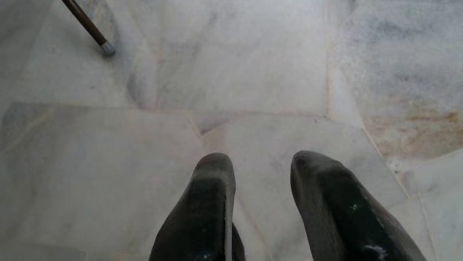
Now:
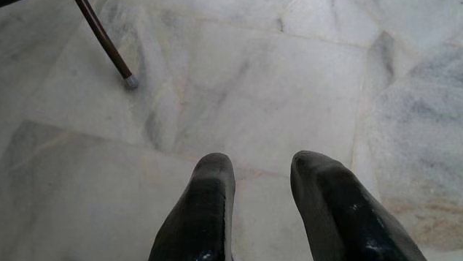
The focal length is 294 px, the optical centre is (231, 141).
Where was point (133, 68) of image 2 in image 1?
[108, 37]
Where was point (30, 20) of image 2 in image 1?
[5, 10]
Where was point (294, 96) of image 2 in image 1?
[263, 37]
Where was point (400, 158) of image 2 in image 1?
[374, 77]
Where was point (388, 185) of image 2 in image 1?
[367, 104]
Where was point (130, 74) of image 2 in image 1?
[105, 41]
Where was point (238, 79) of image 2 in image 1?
[208, 30]
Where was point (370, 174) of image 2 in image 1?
[348, 97]
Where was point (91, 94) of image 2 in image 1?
[72, 68]
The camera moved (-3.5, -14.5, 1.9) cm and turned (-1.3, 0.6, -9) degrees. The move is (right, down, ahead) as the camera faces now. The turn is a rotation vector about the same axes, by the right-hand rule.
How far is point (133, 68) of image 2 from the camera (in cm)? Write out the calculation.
Same point in image 1: (108, 37)
Lens distortion: small
Without the rotation = (108, 37) rotated by (1.3, -0.6, 9) degrees = (122, 10)
Disparity in y = 10 - 68 = -58 px
Pixels from centre = 10 - 141 = -131 px
Depth = (focal length · move down - pixels from centre · move ahead) / disparity = (294 · (-14.5) - (-131) · 1.9) / (-58) = (-4263 - (-248.9)) / (-58) = -4014.1 / (-58) = 69.2 cm
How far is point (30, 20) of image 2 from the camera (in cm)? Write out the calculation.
Same point in image 1: (5, 10)
Lens distortion: small
Without the rotation = (5, 10) rotated by (1.3, -0.6, 9) degrees = (22, -34)
Disparity in y = -34 - 20 = -54 px
Pixels from centre = -34 - 141 = -175 px
Depth = (focal length · move down - pixels from centre · move ahead) / disparity = (294 · (-14.5) - (-175) · 1.9) / (-54) = (-4263 - (-332.5)) / (-54) = -3930.5 / (-54) = 72.8 cm
